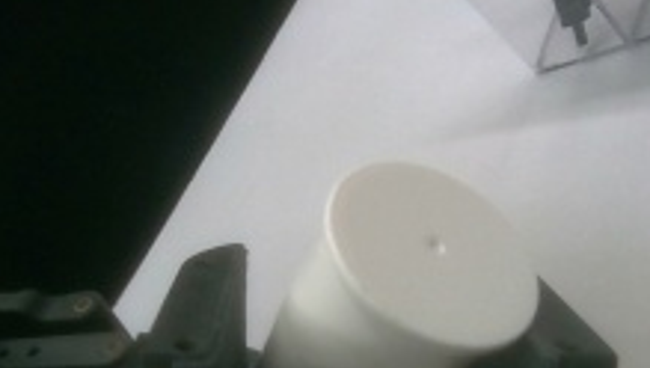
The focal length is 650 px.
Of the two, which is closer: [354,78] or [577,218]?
[577,218]

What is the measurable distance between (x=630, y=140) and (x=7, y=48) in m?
1.190

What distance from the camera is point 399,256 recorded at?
6.5cm

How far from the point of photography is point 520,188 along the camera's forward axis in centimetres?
24.1

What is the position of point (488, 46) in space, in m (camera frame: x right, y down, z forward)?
(0.076, -0.064, 0.316)

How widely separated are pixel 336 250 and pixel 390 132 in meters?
0.279

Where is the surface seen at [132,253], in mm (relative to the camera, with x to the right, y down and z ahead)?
(-382, 138, 1249)

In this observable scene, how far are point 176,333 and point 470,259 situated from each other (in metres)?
0.034

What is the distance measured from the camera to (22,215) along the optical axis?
115.4cm

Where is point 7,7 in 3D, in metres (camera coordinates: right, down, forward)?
(-0.578, -0.320, 1.175)

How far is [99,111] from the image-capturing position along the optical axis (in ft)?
4.064

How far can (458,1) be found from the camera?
14.43 inches

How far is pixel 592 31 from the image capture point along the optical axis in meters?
0.243

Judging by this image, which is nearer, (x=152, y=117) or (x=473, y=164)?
(x=473, y=164)

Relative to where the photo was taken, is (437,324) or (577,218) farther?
(577,218)

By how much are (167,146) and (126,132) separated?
87 millimetres

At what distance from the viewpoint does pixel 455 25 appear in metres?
0.353

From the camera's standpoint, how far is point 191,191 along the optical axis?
51.3 centimetres

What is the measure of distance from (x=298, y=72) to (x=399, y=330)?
440 mm

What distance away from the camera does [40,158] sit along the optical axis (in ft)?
3.863

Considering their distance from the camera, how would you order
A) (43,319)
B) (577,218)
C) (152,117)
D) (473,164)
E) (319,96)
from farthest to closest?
(152,117), (319,96), (473,164), (577,218), (43,319)

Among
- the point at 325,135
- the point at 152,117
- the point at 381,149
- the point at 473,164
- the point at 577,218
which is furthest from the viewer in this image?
the point at 152,117

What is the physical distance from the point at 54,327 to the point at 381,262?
122 millimetres
